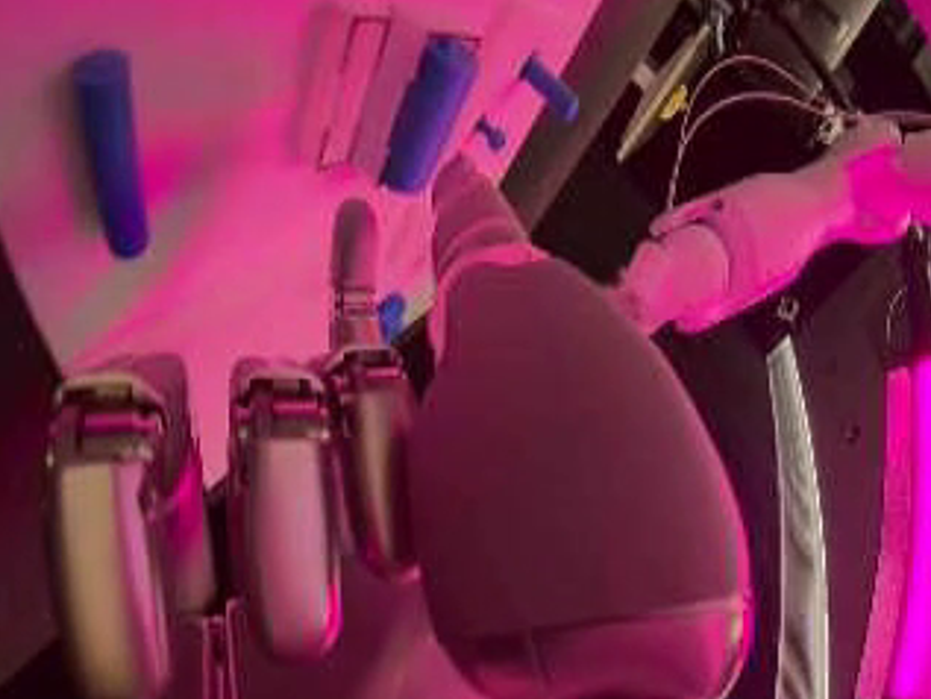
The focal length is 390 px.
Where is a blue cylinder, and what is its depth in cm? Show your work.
Location: (439, 86)
Opposite edges: (401, 103), (452, 125)
Size in pixels = √((452 − 401)² + (125 − 103)²) = 56 px
True size ≈ 2.3 cm
Depth = focal length × true size ÷ size in pixels = 390 × 2.3 ÷ 56 = 16.0 cm
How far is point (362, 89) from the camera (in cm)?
14.0
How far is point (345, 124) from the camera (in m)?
0.146
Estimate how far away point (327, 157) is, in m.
0.151
